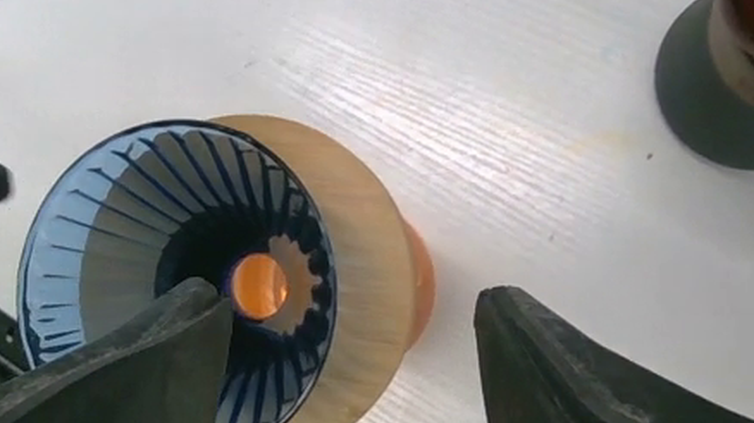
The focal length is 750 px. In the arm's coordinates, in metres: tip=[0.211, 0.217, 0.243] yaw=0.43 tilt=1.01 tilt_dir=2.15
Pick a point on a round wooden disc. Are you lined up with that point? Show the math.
Round wooden disc: pixel (376, 265)
Where the gripper would land if lowered vertically: (419, 297)
Offset right in the image ~ -0.014 m
Offset up in the image ~ 0.011 m
Image right, in the arm's axes = (cos(yaw), sin(yaw)) = (cos(0.43), sin(0.43)) = (0.909, 0.417)
Image up, in the arm's axes = (-sin(yaw), cos(yaw)) = (-0.417, 0.909)
Move = offset right * image right + offset up * image up = -0.014 * (0.909, 0.417) + 0.011 * (-0.417, 0.909) = (-0.017, 0.004) m
Target = tip + move = (0.211, 0.217) + (-0.017, 0.004) = (0.194, 0.221) m
Length of the move = sqrt((-0.017)**2 + 0.004**2) = 0.017 m
Lined up (within 0.02 m)? 0.017 < 0.02, so yes
